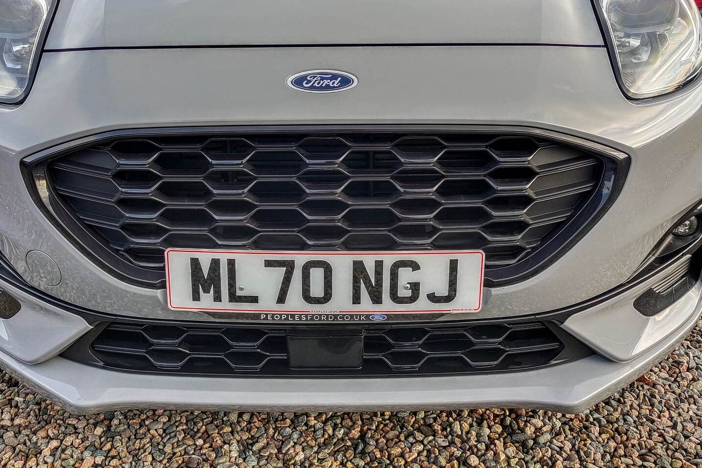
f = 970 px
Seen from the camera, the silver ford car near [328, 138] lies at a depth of 1.69 meters.
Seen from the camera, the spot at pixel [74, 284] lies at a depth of 1.73 meters.
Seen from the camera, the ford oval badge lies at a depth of 1.72 meters.
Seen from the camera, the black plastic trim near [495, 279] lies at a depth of 1.72 meters.
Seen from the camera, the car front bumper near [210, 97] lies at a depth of 1.70 meters.
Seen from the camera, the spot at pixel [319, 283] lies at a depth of 1.70 meters.
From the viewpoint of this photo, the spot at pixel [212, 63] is 1.75 meters away.
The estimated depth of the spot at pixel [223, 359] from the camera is 1.75 meters.
